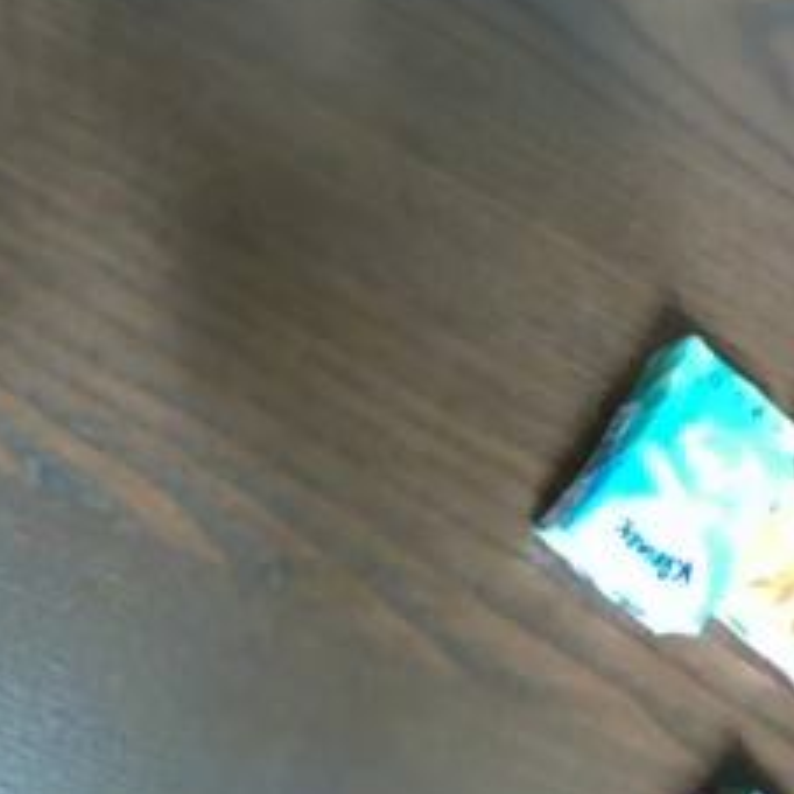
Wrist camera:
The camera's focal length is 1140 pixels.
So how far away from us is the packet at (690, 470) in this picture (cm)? The depth is 33.3 centimeters.
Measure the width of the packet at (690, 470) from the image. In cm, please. Somewhere near 5.0 centimeters.
